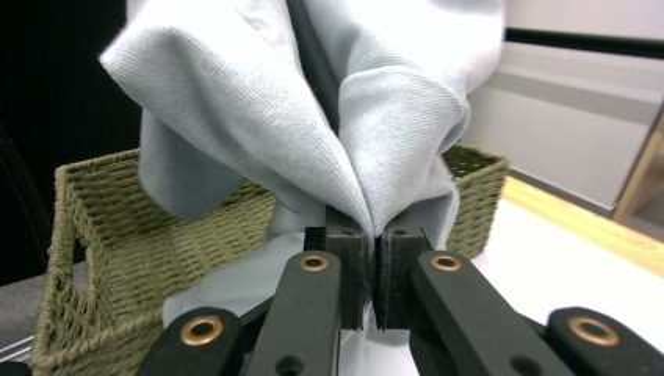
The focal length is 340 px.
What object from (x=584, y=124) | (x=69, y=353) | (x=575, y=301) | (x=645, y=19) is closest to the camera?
(x=69, y=353)

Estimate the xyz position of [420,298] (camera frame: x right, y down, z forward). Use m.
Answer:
(0.019, 0.024, 0.073)

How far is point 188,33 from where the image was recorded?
0.255ft

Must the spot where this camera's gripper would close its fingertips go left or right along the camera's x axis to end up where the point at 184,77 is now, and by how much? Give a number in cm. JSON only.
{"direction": "left", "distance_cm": 4.5}

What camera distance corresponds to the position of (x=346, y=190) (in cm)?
8.6

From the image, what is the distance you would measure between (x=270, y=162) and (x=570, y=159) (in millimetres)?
1633

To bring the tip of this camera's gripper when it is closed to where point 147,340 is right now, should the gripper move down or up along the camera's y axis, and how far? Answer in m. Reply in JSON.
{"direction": "down", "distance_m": 0.079}

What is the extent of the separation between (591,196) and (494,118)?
51.1cm

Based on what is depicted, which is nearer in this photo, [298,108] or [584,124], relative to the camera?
[298,108]

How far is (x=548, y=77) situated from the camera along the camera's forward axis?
1341mm

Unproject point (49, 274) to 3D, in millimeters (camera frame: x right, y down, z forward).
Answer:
(-186, 57, 223)

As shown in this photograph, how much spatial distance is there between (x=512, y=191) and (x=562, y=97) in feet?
3.63

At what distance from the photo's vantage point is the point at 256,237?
0.41 metres

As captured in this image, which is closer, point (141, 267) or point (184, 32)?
point (184, 32)

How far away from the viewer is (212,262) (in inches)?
14.96

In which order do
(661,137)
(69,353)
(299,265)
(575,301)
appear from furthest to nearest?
(661,137), (575,301), (69,353), (299,265)

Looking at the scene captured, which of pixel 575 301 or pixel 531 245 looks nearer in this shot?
pixel 575 301

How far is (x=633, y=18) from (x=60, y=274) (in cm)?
157.3

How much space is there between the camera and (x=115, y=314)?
32.4 centimetres

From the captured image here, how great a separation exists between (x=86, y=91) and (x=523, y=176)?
64.77 inches

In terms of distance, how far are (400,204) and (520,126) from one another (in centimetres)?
164.2

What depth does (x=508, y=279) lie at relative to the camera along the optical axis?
1.140 ft

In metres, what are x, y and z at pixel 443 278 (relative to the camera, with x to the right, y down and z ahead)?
(0.023, 0.018, 0.070)

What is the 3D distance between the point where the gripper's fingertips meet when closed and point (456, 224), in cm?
23.0

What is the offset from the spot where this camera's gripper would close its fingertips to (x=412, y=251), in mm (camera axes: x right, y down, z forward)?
(11, 7, -28)

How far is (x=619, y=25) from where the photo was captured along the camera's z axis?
1.12 metres

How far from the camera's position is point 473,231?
340mm
